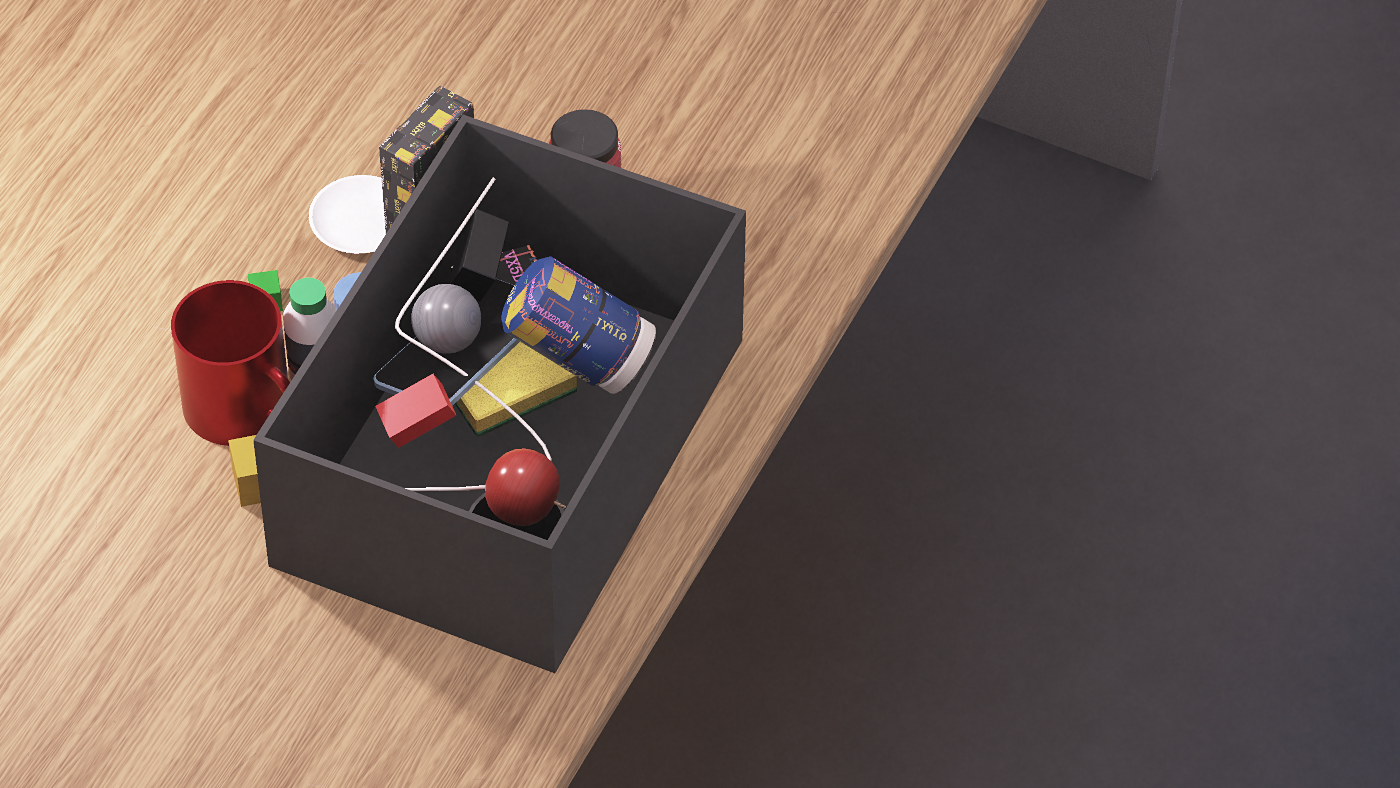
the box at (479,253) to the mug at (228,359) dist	0.26 m
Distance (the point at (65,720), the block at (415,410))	0.37 m
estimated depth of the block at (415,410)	3.36 m
